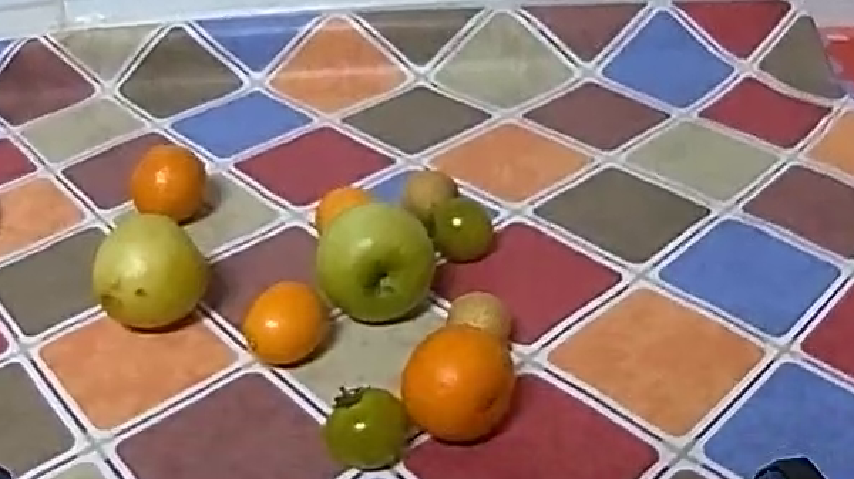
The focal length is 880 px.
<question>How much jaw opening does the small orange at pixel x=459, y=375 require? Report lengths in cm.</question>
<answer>around 3.9cm</answer>
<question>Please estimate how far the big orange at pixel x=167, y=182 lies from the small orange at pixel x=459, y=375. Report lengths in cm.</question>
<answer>around 20.1cm</answer>
